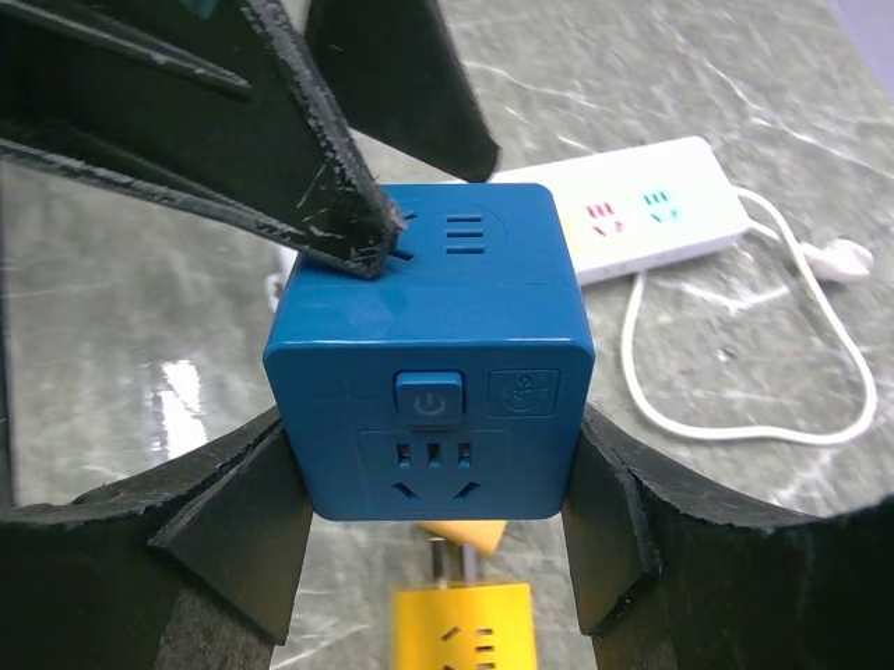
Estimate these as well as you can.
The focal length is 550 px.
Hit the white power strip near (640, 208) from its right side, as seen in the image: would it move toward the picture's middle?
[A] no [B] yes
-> B
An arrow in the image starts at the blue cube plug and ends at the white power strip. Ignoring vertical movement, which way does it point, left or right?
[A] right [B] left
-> A
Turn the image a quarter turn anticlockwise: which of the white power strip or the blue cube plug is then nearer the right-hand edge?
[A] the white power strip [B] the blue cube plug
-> B
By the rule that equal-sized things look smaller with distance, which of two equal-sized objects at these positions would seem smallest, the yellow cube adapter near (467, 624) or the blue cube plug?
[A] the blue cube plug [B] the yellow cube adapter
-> B
